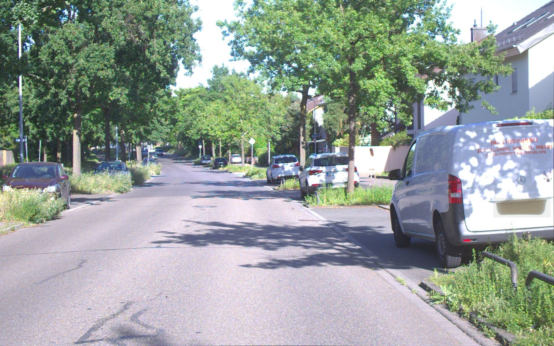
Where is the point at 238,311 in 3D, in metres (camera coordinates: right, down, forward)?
(-0.36, 1.37, 9.62)

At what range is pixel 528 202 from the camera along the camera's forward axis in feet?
41.1

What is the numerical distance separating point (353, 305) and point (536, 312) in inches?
92.9

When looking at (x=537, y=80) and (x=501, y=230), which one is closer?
(x=501, y=230)

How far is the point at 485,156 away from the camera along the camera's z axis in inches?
492

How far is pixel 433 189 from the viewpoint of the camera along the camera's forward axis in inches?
543

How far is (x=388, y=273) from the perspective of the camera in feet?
43.4

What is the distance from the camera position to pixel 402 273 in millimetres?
13023

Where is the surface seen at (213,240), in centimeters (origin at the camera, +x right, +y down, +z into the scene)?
(-112, 128, 1796)

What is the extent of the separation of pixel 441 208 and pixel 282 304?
3.82m

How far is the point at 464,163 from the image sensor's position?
1250cm

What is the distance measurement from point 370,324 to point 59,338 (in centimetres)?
279

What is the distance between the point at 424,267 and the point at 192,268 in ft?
10.5

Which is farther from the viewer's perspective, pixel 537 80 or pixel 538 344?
pixel 537 80

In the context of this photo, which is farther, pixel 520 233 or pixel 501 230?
pixel 501 230

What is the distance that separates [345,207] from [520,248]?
1715 centimetres

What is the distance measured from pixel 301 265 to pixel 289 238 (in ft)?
15.0

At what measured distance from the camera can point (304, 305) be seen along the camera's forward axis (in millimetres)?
10151

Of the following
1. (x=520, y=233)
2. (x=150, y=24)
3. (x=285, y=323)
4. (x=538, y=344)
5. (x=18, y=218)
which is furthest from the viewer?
(x=150, y=24)

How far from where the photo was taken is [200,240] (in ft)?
58.6

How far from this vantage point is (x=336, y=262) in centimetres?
1445

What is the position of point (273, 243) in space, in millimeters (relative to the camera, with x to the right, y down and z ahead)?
(-25, 1291, 17423)

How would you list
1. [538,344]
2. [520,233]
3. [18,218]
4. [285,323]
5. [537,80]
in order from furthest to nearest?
[537,80] → [18,218] → [520,233] → [285,323] → [538,344]
